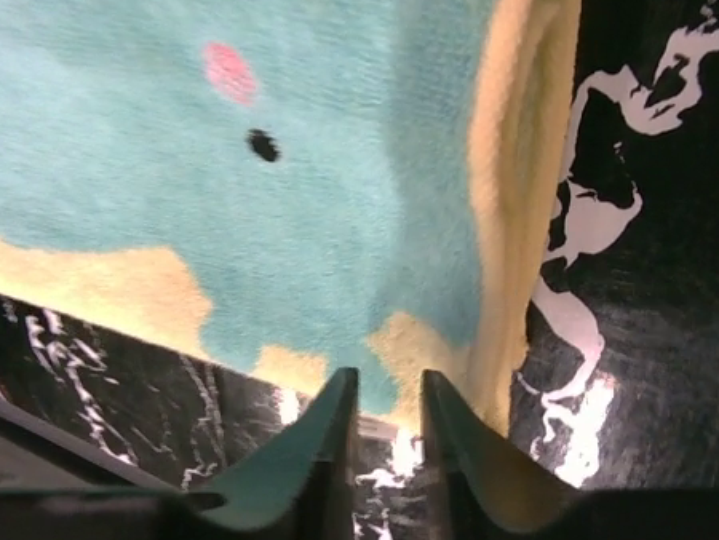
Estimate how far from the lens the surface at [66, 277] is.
About 20.7 centimetres from the camera.
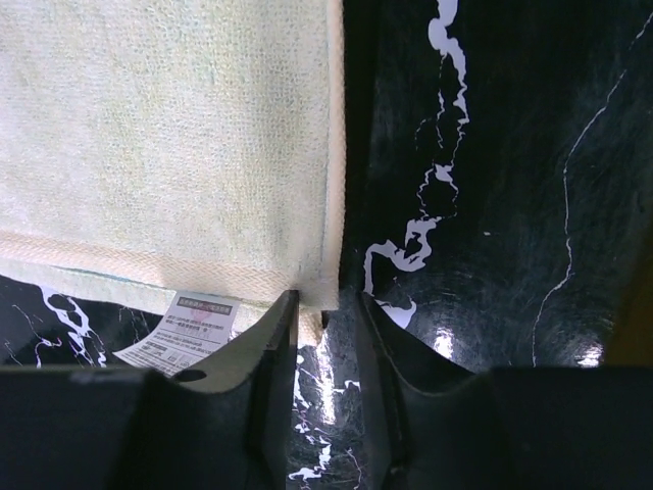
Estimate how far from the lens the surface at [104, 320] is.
About 20.3 centimetres from the camera.
